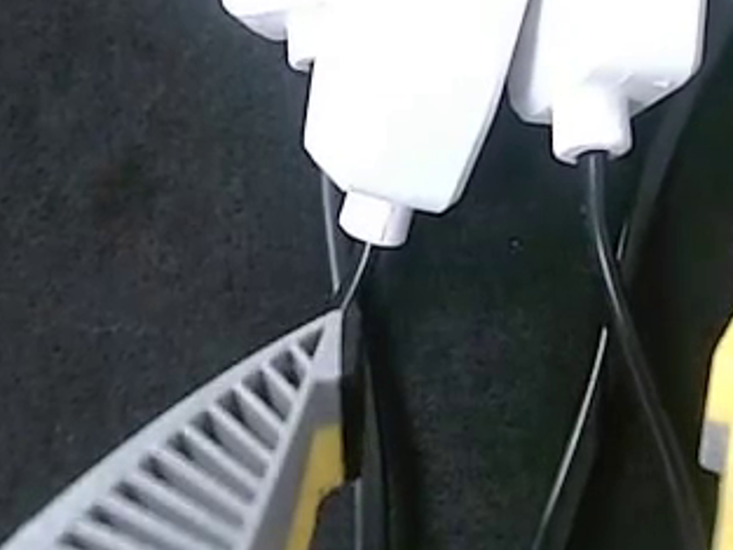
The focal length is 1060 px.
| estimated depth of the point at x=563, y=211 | 16.2 centimetres. |
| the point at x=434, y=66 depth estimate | 14.5 centimetres. |
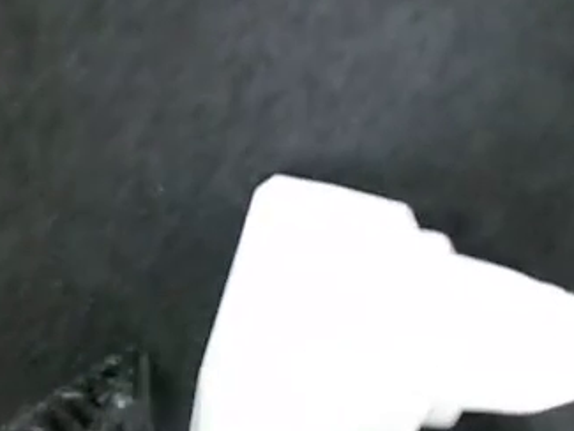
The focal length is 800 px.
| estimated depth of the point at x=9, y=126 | 9.7 centimetres. |
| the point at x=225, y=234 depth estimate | 10.7 centimetres. |
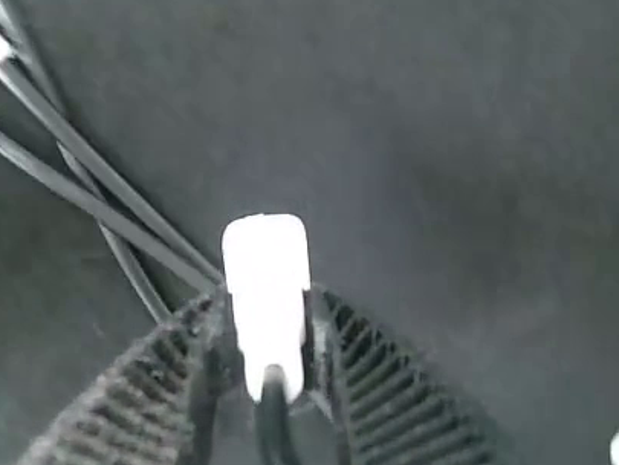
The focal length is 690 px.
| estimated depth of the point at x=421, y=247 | 19.1 centimetres. |
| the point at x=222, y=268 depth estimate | 18.5 centimetres. |
